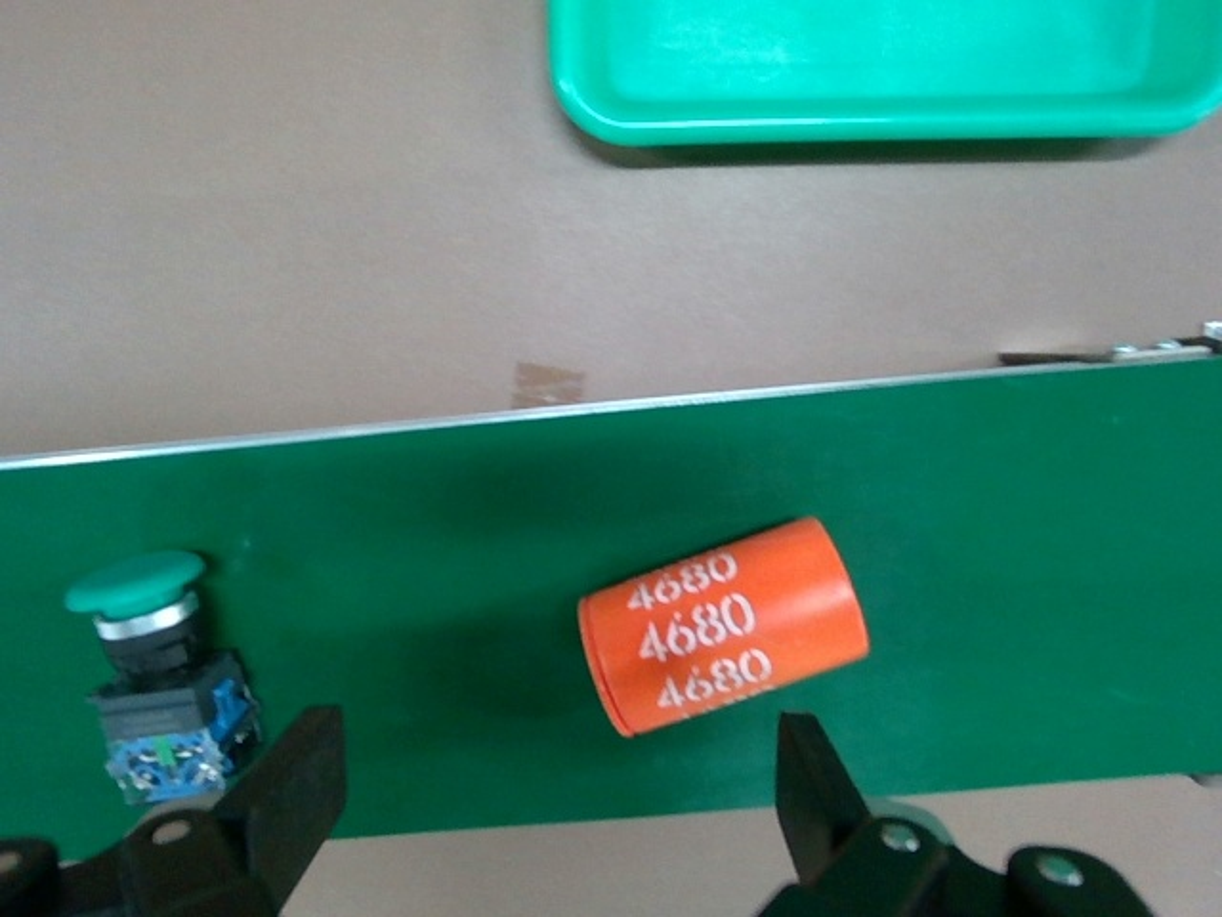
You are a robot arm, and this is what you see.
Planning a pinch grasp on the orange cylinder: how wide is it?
46 mm
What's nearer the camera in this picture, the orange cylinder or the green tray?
The orange cylinder
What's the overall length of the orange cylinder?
84 mm
